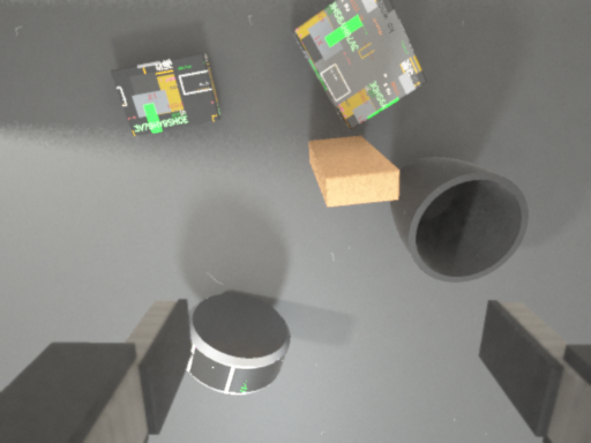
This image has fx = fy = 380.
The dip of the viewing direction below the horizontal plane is 66°.
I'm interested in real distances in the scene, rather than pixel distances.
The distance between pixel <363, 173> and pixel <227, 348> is 16.1 cm.
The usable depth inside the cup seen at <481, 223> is 7.3 cm.
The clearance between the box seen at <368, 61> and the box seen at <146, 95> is 6.0 cm.
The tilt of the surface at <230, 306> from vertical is 0°.
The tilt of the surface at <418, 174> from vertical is 7°.
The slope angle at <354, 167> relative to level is 90°.
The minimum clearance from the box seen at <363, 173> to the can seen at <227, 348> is 13.1 cm.
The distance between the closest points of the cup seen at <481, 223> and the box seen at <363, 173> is 2.2 cm.
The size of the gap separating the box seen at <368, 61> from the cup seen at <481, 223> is 5.0 cm.
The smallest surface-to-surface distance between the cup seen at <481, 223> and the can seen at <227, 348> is 11.8 cm.
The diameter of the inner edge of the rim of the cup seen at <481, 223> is 6.9 cm.
